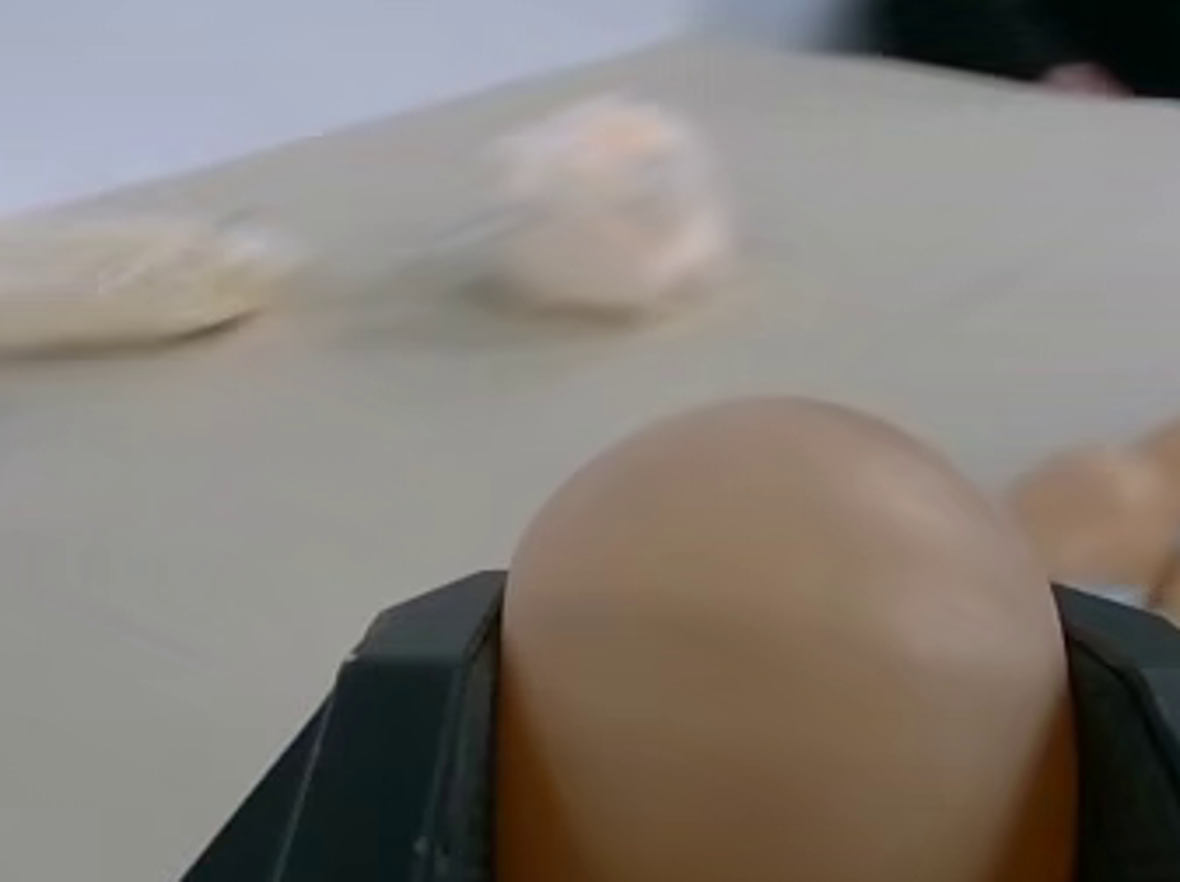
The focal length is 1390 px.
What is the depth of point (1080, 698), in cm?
8.6
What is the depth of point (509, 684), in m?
0.087
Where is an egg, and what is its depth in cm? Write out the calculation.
Position in the image: (786, 775)
Opposite edges: (498, 766), (1073, 766)
Size in the image = 1073 − 498 = 575 px
True size ≈ 3.5 cm
Depth = focal length × true size ÷ size in the image = 1390 × 3.5 ÷ 575 = 8.5 cm
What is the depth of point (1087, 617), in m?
0.090
